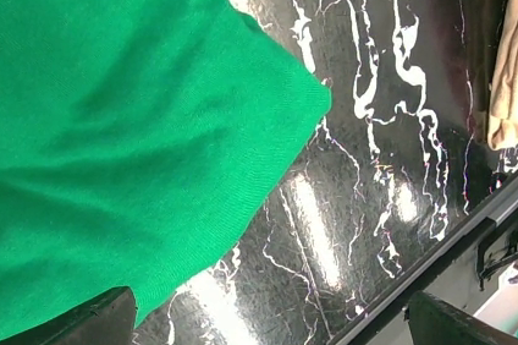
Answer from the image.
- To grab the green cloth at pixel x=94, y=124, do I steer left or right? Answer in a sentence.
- From the hand's current position, the green cloth at pixel x=94, y=124 is to the left.
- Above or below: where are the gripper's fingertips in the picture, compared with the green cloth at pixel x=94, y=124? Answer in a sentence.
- The gripper's fingertips appear below the green cloth at pixel x=94, y=124 in the picture.
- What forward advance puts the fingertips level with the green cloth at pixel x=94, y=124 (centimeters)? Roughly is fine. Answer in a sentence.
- Only counting the approach direction, the green cloth at pixel x=94, y=124 is forward of the fingertip plane by 6cm.
